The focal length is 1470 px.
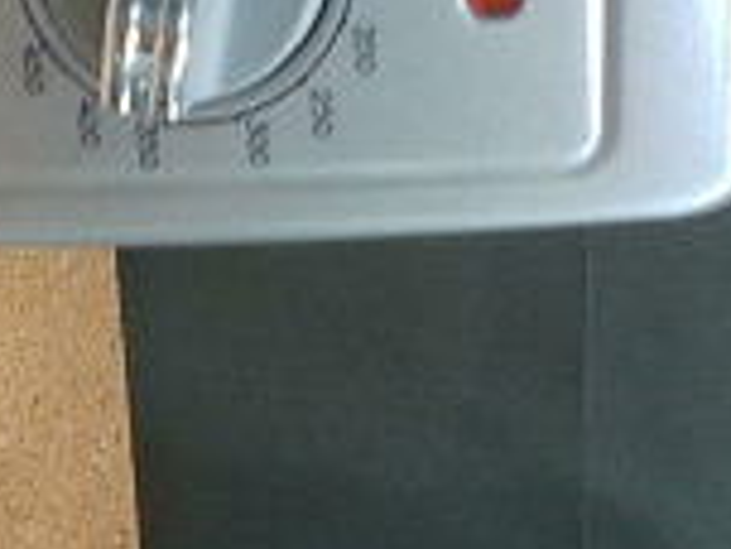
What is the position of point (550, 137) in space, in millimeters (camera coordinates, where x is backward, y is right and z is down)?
(-190, 24, -18)

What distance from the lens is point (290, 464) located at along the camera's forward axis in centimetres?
61.8

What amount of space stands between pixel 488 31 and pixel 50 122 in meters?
0.058

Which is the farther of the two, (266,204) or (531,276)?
(531,276)

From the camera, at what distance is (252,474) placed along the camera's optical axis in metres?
0.625

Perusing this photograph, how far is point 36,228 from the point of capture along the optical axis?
19.6cm

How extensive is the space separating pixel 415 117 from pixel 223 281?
41.4 cm

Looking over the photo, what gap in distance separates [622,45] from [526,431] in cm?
40.4

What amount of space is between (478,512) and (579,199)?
1.387 feet

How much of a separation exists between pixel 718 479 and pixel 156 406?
9.16 inches

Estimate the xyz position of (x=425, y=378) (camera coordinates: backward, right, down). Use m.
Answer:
(-0.584, 0.024, 0.041)

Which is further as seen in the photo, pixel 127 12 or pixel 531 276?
pixel 531 276

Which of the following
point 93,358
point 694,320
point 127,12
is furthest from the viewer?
point 93,358

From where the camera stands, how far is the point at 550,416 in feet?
1.886

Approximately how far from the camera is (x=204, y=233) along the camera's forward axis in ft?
0.640

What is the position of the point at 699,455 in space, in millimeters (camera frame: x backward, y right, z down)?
(-565, 127, 68)

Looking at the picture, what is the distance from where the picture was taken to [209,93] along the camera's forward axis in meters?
0.178

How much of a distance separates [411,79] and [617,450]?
1.335 ft

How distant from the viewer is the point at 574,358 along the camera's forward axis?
0.562 meters

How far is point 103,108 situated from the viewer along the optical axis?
189mm

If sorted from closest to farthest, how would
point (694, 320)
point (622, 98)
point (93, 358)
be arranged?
point (622, 98)
point (694, 320)
point (93, 358)

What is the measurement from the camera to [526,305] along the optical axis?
22.03 inches

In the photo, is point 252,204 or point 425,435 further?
point 425,435
